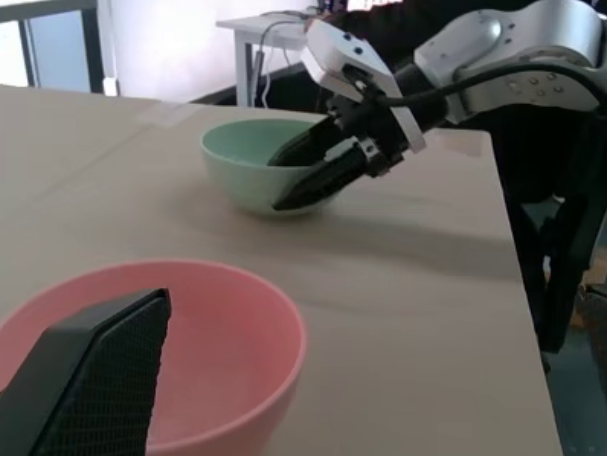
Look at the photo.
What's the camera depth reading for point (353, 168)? ~43.8 cm
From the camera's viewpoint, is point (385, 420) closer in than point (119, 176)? yes
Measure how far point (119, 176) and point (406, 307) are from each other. ~32.1 cm
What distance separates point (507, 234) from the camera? ~48.1 cm
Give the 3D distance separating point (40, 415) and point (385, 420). ~25.9 cm
